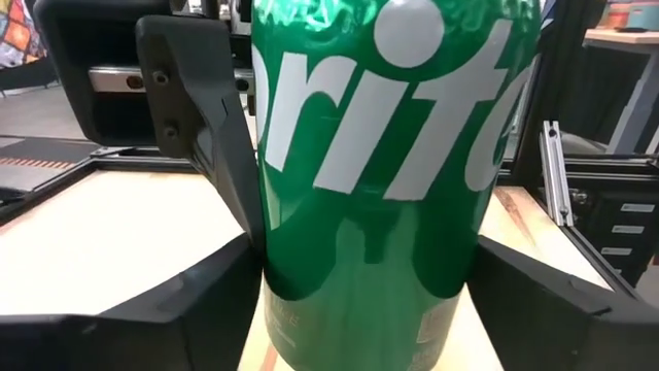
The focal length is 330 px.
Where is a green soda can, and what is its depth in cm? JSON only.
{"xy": [392, 76], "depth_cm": 6.1}
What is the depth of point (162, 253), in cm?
37.9
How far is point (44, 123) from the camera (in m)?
3.288
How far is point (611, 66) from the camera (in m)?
2.335
